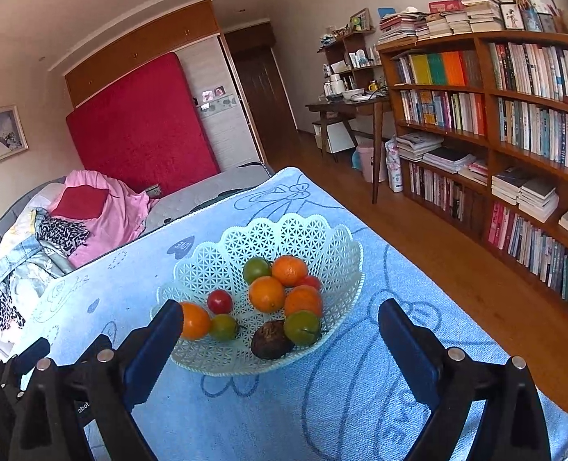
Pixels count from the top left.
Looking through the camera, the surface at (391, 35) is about 3 ft away.
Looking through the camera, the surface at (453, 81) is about 3 ft away.
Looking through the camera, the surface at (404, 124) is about 5 ft away.
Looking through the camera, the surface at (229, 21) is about 11 ft away.
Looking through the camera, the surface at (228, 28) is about 12 ft away.
